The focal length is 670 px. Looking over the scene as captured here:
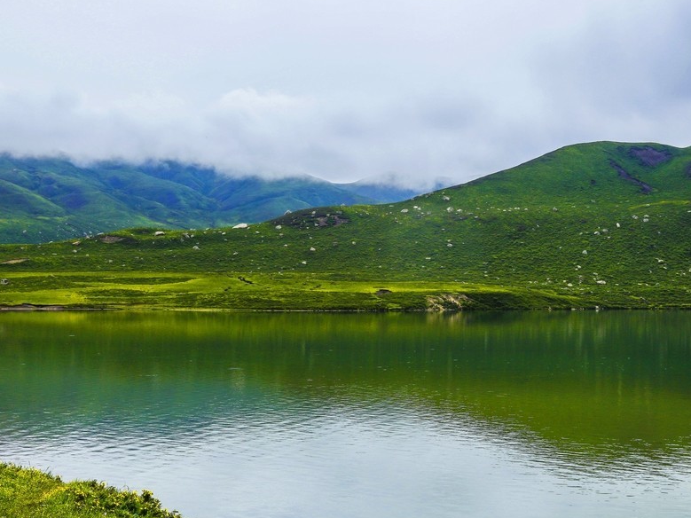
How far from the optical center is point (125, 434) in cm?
4736

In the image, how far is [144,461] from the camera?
134 ft

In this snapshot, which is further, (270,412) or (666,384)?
(666,384)

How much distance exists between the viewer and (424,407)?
5756 centimetres

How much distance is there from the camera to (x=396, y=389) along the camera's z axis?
6531 centimetres

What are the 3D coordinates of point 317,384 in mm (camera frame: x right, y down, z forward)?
(-2817, 12683, 67429)

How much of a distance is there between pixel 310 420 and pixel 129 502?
86.4ft

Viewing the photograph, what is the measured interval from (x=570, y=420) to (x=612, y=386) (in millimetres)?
17637

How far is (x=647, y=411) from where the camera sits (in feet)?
180

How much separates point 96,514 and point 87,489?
3.65 metres

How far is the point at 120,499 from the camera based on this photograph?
26636 millimetres

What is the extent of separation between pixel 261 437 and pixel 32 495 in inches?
883

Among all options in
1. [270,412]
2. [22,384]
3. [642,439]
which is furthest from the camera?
[22,384]

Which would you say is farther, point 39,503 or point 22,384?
point 22,384

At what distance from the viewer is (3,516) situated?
72.4 feet

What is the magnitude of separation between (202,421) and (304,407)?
370 inches

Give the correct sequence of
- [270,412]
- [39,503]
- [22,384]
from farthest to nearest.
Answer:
[22,384] → [270,412] → [39,503]

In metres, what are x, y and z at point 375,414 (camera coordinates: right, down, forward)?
(2.49, 12.78, 54.60)

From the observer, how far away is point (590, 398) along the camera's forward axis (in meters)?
60.6

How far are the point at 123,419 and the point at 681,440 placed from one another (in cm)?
4078

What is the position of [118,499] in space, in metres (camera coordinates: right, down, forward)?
(-8.87, 9.45, 26.54)

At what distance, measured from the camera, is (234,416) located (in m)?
53.2

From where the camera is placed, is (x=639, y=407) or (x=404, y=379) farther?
(x=404, y=379)
